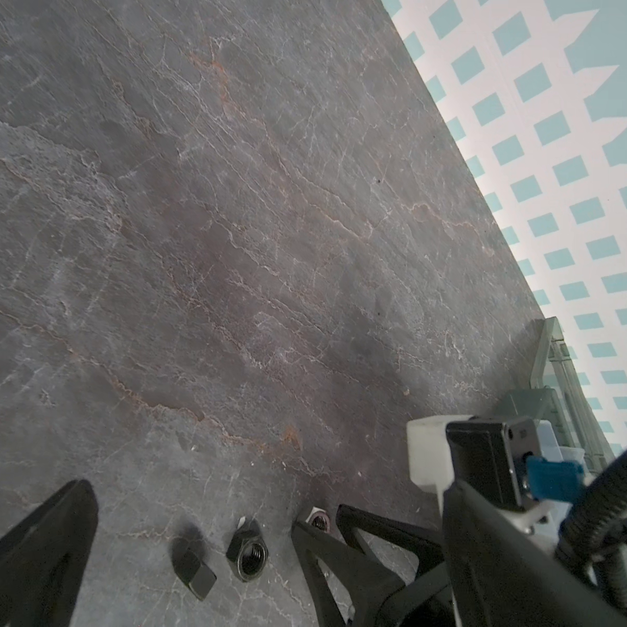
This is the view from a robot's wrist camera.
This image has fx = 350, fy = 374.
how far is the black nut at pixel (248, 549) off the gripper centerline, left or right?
0.3 inches left, approximately.
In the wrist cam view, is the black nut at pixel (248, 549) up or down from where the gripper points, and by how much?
Just 4.9 inches down.
